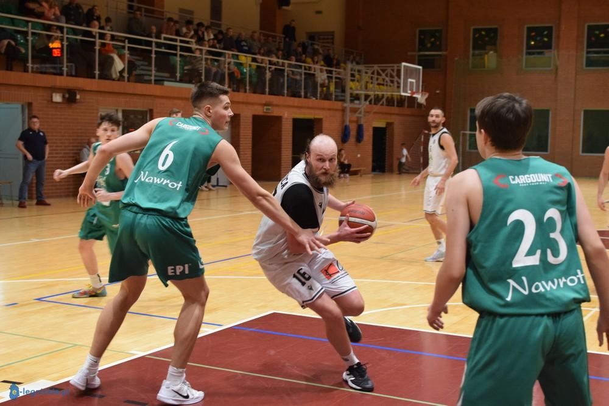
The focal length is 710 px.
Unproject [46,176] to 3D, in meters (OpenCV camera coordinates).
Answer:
(-6.09, -0.62, 16.84)

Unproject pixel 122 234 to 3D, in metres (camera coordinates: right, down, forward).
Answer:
(-1.06, 0.18, 4.15)

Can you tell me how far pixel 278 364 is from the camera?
4.94m

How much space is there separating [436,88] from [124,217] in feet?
99.2

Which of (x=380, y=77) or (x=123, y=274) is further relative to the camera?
(x=380, y=77)

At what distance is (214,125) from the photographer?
14.2 ft

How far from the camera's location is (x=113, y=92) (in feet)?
58.8

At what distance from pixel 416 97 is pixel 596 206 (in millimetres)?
14766

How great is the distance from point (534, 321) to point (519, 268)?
19cm

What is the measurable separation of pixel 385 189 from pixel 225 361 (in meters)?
17.4

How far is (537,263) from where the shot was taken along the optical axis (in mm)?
2572

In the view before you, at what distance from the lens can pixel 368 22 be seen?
113 feet

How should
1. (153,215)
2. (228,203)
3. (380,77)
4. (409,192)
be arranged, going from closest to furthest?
(153,215) → (228,203) → (409,192) → (380,77)

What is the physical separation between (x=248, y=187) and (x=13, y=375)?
214 centimetres

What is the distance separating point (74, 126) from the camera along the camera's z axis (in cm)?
1728

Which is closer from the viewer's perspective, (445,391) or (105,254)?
(445,391)

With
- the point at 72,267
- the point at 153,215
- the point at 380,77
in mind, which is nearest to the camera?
the point at 153,215

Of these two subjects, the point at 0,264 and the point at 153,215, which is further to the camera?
the point at 0,264

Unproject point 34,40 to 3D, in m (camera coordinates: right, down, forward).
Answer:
(-6.01, -3.62, 15.85)

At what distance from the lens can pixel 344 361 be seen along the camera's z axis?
4.51m

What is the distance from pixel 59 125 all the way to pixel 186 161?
14.0m

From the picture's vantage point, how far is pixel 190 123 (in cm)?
420

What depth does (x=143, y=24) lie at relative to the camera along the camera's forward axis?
20.2 metres
